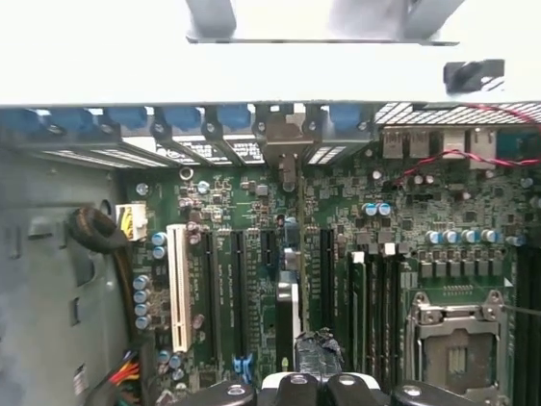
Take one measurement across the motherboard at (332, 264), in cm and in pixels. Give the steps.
Physical size ≈ 27.5 cm
Endpoints: (133, 254), (518, 275)
Size in pixels = √((518 − 133)² + (275 − 254)²) = 386 px
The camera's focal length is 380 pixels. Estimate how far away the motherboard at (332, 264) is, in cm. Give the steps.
Distance from the camera = focal length × physical size ÷ size in pixels = 380 × 27.5 ÷ 386 = 27.1 cm
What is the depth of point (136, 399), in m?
0.24
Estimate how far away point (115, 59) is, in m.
0.11
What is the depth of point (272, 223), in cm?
26.4
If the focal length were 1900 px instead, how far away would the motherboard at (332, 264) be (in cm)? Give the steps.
Distance from the camera = focal length × physical size ÷ size in pixels = 1900 × 27.5 ÷ 386 = 135.4 cm
